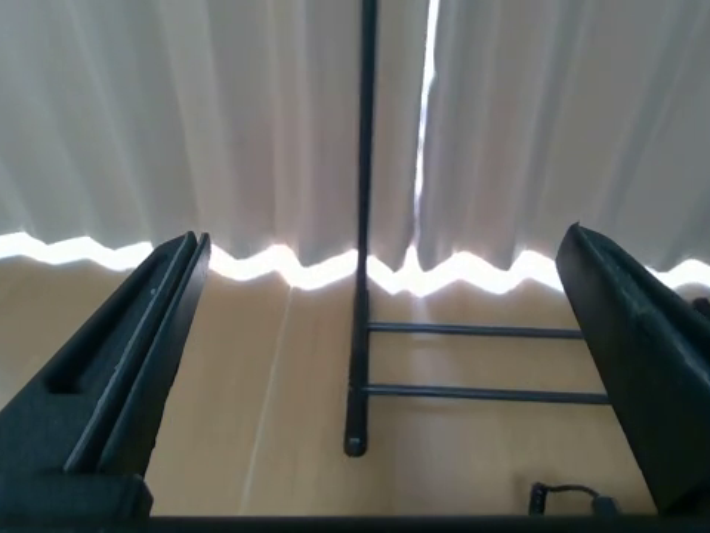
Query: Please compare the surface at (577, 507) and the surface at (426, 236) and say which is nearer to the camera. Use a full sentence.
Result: Comparing how far the surface at (577, 507) and the surface at (426, 236) are from the camera, the nearer is the surface at (577, 507).
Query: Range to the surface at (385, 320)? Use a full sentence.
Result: The camera sees the surface at (385, 320) at a depth of 106.5 centimetres.
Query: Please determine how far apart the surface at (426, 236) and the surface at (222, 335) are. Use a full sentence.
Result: The surface at (426, 236) and the surface at (222, 335) sit about 50.2 centimetres from each other.
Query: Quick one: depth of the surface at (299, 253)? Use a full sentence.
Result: From the viewpoint of this photo, the surface at (299, 253) is 116.1 centimetres away.
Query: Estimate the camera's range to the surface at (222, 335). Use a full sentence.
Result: The surface at (222, 335) appears at a camera distance of 102.1 centimetres.
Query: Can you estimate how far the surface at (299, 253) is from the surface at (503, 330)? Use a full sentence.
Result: Measured in 3D, the distance from the surface at (503, 330) to the surface at (299, 253) is 49.8 centimetres.
